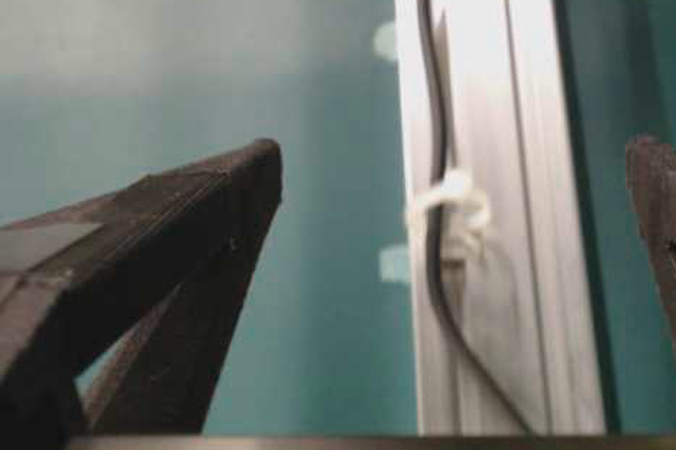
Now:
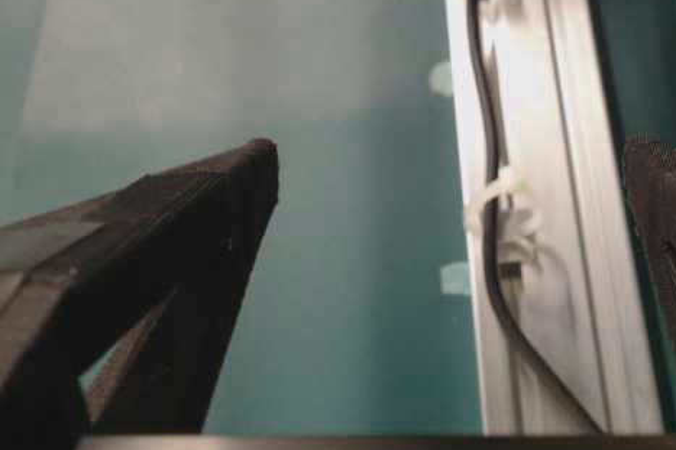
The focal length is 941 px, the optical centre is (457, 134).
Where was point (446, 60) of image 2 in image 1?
[391, 20]
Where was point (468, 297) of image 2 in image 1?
[407, 287]
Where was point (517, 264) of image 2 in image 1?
[461, 261]
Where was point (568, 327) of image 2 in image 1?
[512, 330]
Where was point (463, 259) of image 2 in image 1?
[404, 245]
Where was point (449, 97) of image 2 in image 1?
[393, 64]
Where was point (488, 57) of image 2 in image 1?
[438, 29]
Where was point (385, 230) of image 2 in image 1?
[321, 209]
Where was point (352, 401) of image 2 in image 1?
[281, 395]
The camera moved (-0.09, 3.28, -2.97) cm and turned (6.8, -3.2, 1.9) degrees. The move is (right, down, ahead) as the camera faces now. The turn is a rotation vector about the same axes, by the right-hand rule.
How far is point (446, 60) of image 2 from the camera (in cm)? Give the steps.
Match in image 1: (391, 20)
Lens distortion: small
With the camera's turn undone = (391, 20) rotated by (-6.8, 3.2, -1.9) degrees = (442, 134)
Shift in y = 134 - 60 = 74 px
Pixels from centre = 134 - 134 = 0 px
Depth = (focal length * move down - pixels from centre * move ahead) / shift = (941 * 3.28 - 0 * (-2.97)) / 74 = (3086.48 - 0) / 74 = 3086.48 / 74 = 41.7 cm
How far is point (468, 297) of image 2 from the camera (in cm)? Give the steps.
Match in image 1: (407, 287)
Lens distortion: small
With the camera's turn undone = (407, 287) rotated by (-6.8, 3.2, -1.9) degrees = (466, 405)
Shift in y = 405 - 297 = 108 px
Pixels from centre = 405 - 134 = 271 px
Depth = (focal length * move down - pixels from centre * move ahead) / shift = (941 * 3.28 - 271 * (-2.97)) / 108 = (3086.48 - (-804.87)) / 108 = 3891.35 / 108 = 36.0 cm
